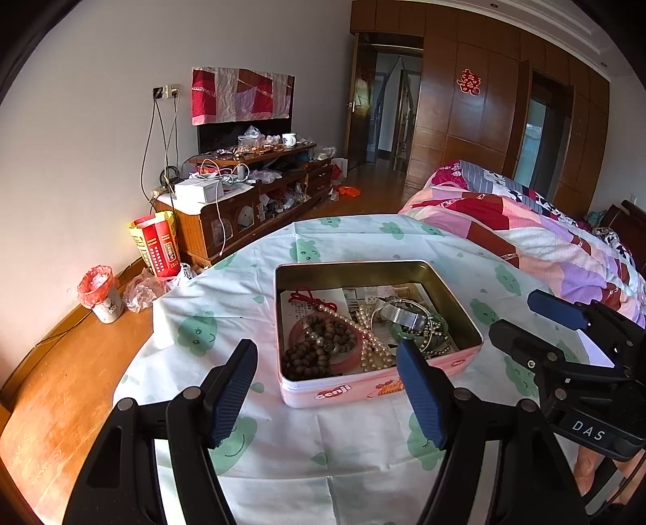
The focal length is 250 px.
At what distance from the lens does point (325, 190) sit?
2111 millimetres

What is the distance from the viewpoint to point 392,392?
0.208m

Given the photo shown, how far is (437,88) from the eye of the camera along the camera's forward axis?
2037mm

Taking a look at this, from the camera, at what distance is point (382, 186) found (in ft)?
9.370

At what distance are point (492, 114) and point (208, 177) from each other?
2.964 meters

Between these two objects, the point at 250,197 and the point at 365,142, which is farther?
the point at 365,142

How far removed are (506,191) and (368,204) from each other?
138.4 centimetres

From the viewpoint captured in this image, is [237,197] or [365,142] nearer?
[237,197]

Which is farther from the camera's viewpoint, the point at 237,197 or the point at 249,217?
the point at 249,217

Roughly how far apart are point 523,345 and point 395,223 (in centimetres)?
39.9

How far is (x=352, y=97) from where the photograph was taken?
252.1 centimetres

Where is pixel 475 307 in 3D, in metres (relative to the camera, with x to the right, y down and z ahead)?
(0.215, 0.041, 0.309)

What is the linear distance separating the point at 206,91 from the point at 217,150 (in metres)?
0.403

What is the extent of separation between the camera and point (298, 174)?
1.650 metres

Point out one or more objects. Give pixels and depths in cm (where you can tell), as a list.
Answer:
- cluttered wooden TV cabinet (250, 202): 132.2 cm
- patchwork quilt (524, 234): 62.4 cm
- red-yellow box (156, 246): 104.3 cm
- red cord (309, 299)
- metal watch band (403, 317)
- pearl strand (369, 341)

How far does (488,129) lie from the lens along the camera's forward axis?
2030 millimetres

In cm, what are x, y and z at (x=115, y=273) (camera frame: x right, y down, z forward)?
(-117.8, -2.6, 102.4)

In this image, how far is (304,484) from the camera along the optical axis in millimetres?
132
